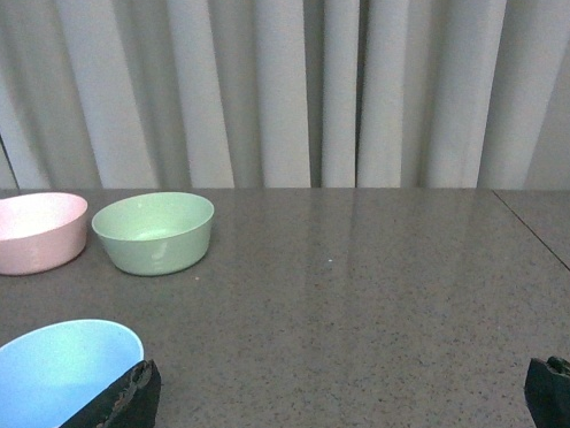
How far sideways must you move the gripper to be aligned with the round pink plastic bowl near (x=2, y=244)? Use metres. Left by 0.267 metres
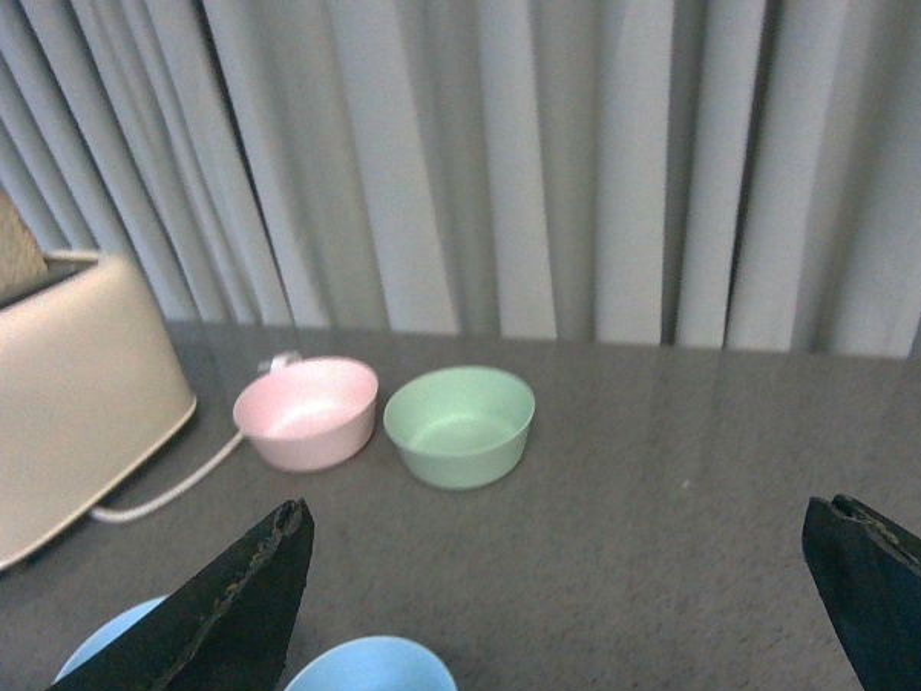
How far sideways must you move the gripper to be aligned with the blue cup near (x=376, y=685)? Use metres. Left by 0.060 metres
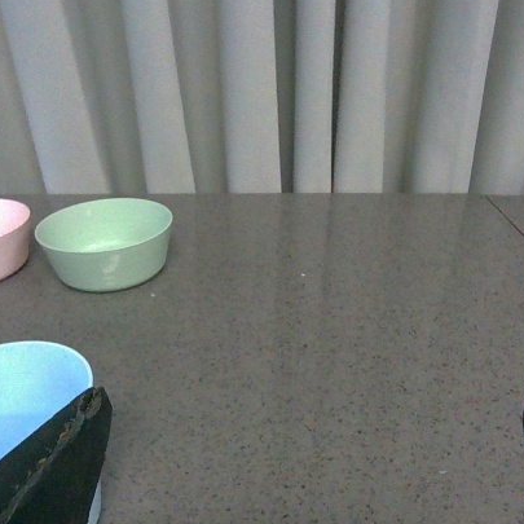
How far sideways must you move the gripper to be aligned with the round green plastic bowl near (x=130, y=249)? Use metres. Left by 0.113 metres
